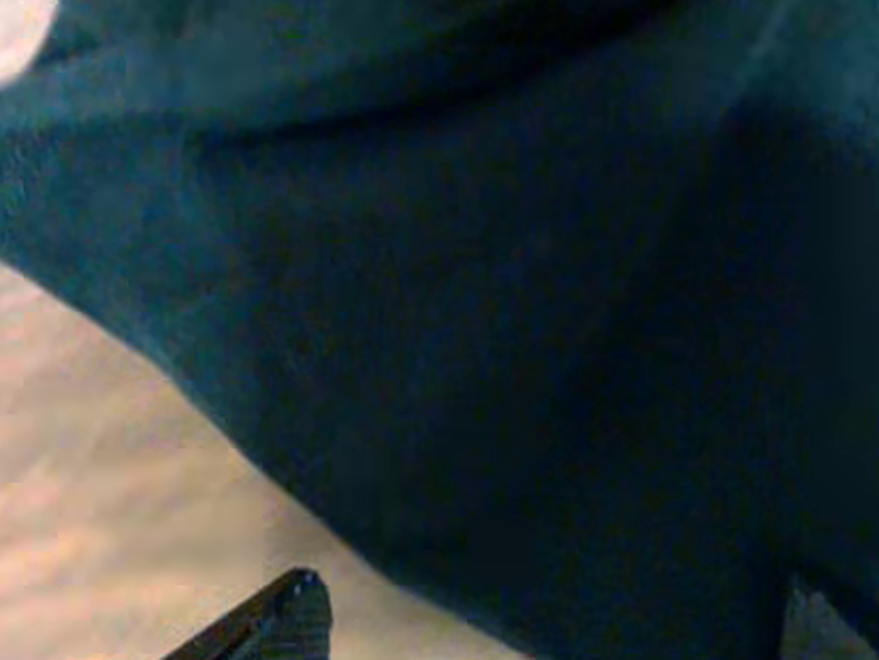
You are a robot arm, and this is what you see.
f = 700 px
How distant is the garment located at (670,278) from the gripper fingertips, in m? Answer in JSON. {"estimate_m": 0.048}
